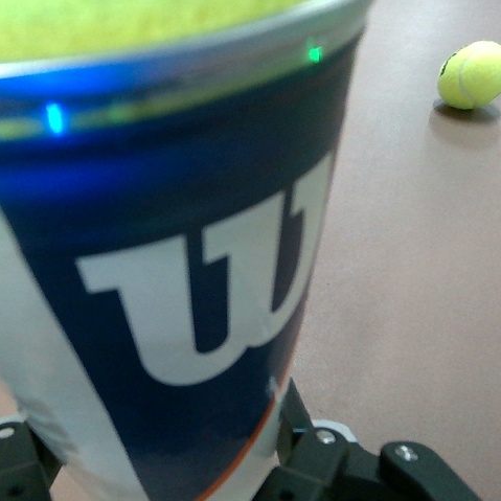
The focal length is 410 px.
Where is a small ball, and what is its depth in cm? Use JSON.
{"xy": [475, 74], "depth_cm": 41.8}
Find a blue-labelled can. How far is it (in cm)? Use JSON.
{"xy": [110, 215], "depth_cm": 6.2}
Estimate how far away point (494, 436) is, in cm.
20.6
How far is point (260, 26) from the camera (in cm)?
6.7
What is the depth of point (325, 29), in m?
0.112
